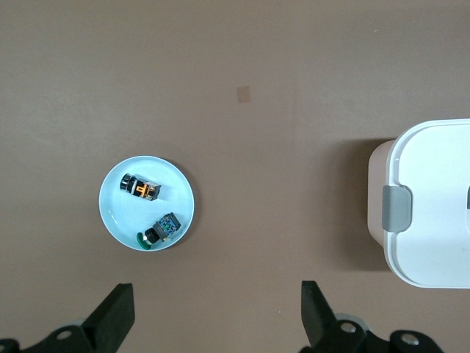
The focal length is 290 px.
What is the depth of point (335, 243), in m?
0.553
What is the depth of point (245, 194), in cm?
55.3
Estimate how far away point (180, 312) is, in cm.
58.1
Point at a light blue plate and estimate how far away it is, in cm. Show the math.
Pixel: (128, 215)
Opposite edges: (99, 203), (194, 203)
Size in pixels = 194 - 99 = 95 px
Real size: about 18.6 cm
Depth = focal length * real size / size in pixels = 290 * 18.6 / 95 = 56.8 cm
